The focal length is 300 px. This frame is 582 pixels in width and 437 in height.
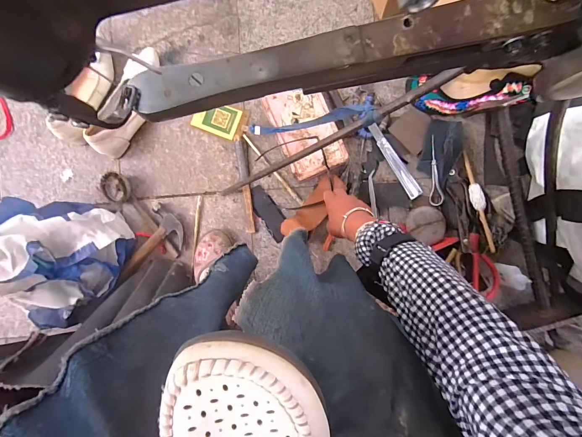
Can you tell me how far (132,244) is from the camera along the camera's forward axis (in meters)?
0.630

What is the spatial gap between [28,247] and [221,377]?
57.4 cm

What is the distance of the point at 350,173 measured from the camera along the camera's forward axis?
0.611 metres

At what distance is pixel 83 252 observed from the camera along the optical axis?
0.554 metres

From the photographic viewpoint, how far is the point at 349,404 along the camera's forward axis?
239 mm

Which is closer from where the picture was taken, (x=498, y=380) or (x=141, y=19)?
(x=498, y=380)

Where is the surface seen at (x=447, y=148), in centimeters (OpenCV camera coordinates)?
(31.4, -14.1, 59.3)

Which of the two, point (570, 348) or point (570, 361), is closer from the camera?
point (570, 361)

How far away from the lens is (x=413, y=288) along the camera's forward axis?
30.9cm

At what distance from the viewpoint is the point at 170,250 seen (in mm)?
640

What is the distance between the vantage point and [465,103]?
1.890ft

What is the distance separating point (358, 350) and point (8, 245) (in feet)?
2.054

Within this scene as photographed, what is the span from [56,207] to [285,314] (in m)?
0.556

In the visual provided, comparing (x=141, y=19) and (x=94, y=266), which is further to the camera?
(x=141, y=19)

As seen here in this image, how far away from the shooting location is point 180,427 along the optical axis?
0.149 meters

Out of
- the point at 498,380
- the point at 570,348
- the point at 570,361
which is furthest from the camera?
the point at 570,348

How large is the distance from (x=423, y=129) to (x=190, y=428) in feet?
2.048

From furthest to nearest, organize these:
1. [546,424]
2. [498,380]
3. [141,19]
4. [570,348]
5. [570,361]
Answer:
[141,19] → [570,348] → [570,361] → [498,380] → [546,424]

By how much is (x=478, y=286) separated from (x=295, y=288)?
42.0 centimetres

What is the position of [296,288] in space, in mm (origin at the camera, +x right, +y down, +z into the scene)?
(5, 67, 284)

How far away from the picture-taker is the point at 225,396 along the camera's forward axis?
15.1cm

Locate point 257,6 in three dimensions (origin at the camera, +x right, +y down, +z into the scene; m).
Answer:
(-0.072, -0.456, 0.636)

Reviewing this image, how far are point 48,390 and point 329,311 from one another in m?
0.223
